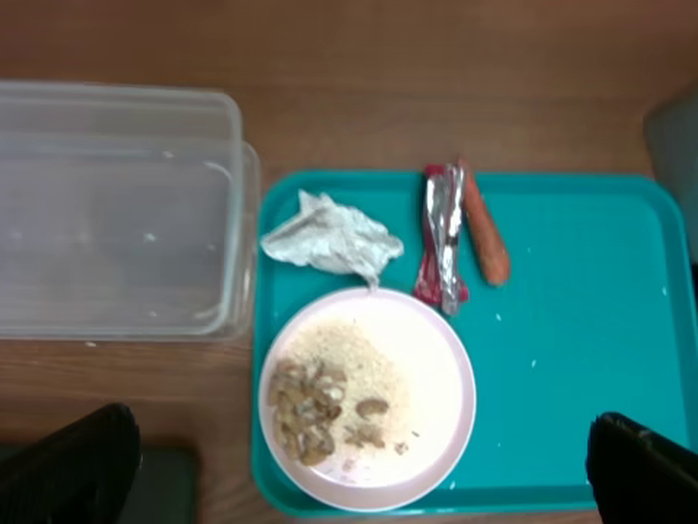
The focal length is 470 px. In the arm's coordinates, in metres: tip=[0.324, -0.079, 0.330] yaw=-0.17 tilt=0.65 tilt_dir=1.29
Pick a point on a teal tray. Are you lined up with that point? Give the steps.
Teal tray: at (582, 335)
Going straight down, the gripper lands at: (332, 372)
Gap right in the image ~ 0.237 m
Gap up in the image ~ 0.035 m
Image right, in the arm's axes = (cos(yaw), sin(yaw)) = (cos(-0.17), sin(-0.17)) = (0.986, -0.169)
Image up, in the arm's axes = (-sin(yaw), cos(yaw)) = (0.169, 0.986)
Move = gap right * image right + gap up * image up = 0.237 * (0.986, -0.169) + 0.035 * (0.169, 0.986) = (0.240, -0.006) m
New position = tip + move = (0.324, -0.079) + (0.240, -0.006) = (0.564, -0.085) m
Distance to move = sqrt(0.240**2 + (-0.006)**2) = 0.240 m
Lined up (within 0.02 m)? 0.240 >= 0.02, so no
